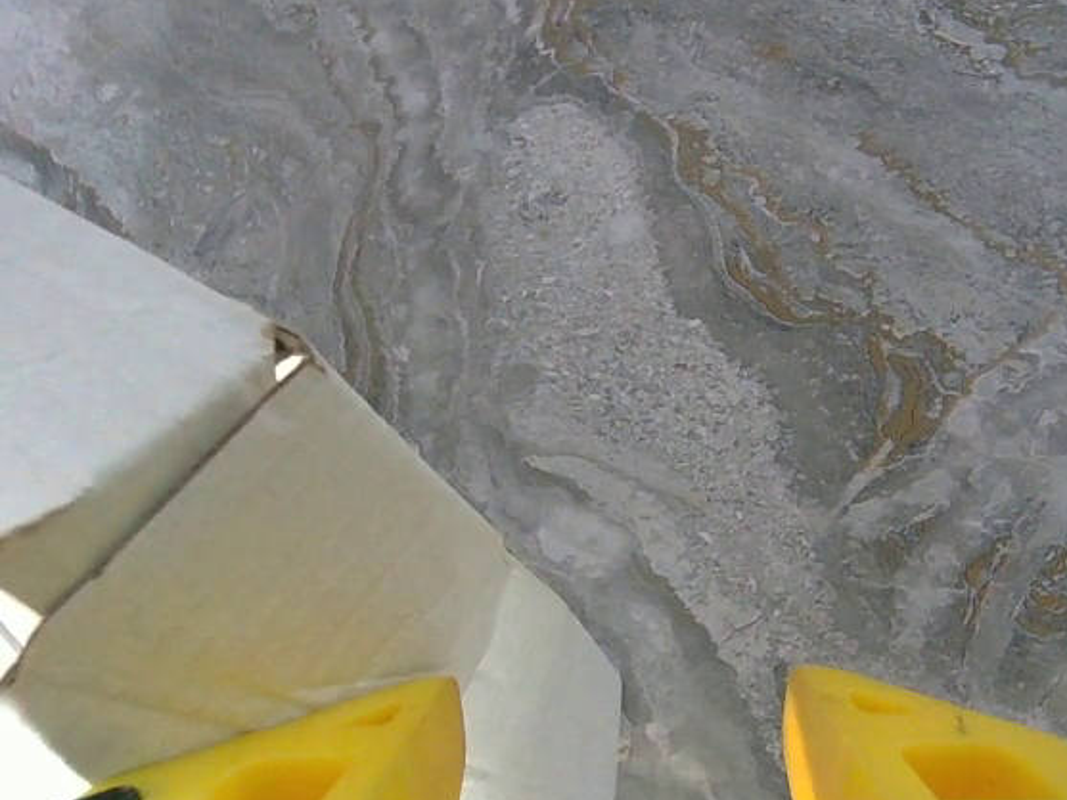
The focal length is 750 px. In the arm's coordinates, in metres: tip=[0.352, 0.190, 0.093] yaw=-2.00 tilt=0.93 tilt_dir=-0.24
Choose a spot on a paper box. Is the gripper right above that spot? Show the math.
Paper box: at (236, 557)
Where the gripper would land: (715, 744)
Offset right in the picture ≈ -0.027 m
Offset up in the picture ≈ 0.011 m
Picture right, in the arm's axes = (cos(yaw), sin(yaw)) = (cos(-2.00), sin(-2.00)) = (-0.416, -0.909)
Picture up, in the arm's axes = (-sin(yaw), cos(yaw)) = (0.909, -0.416)
Move = offset right × picture right + offset up × picture up = -0.027 × (-0.416, -0.909) + 0.011 × (0.909, -0.416) = (0.021, 0.020) m
Goal = tip + move = (0.352, 0.190) + (0.021, 0.020) = (0.373, 0.210) m
Distance to move = √(0.021² + 0.020²) = 0.029 m
Lined up (within 0.02 m)? 0.029 ≥ 0.02, so no
